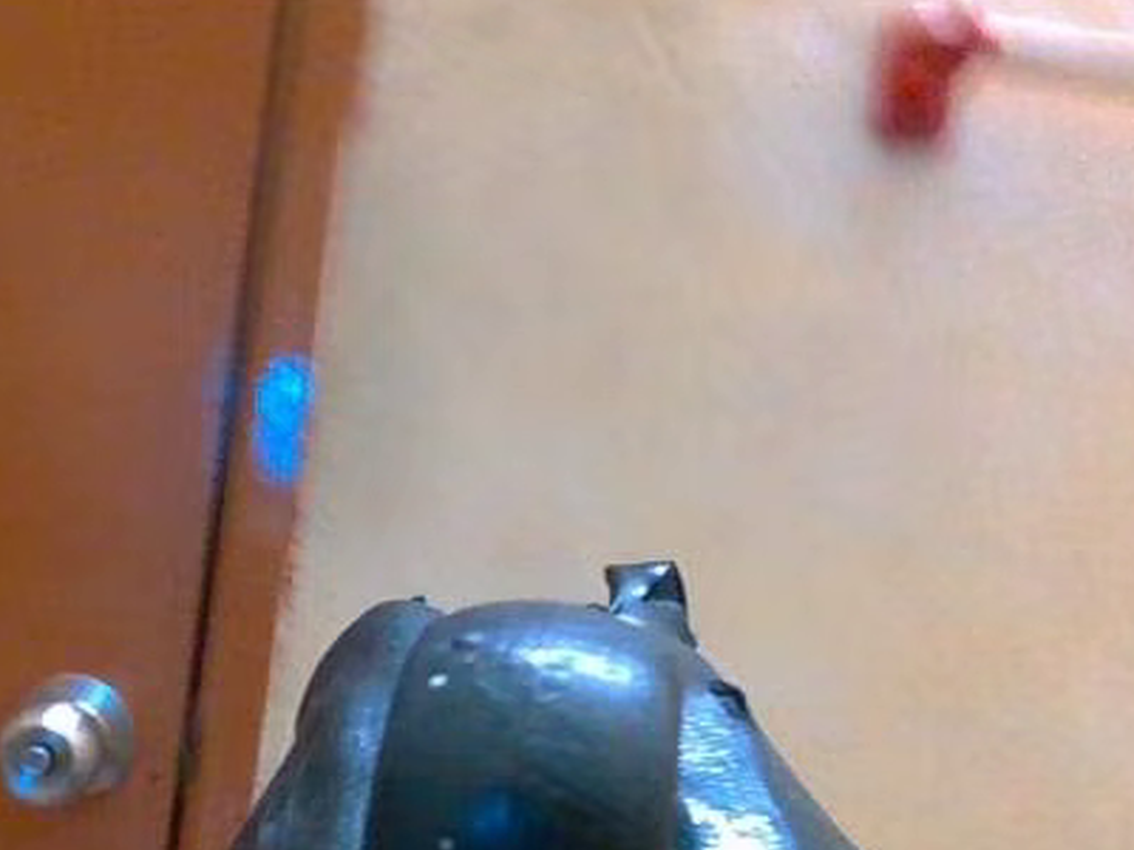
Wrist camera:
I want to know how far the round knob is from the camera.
57.0 centimeters
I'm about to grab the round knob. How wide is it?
6.9 centimeters
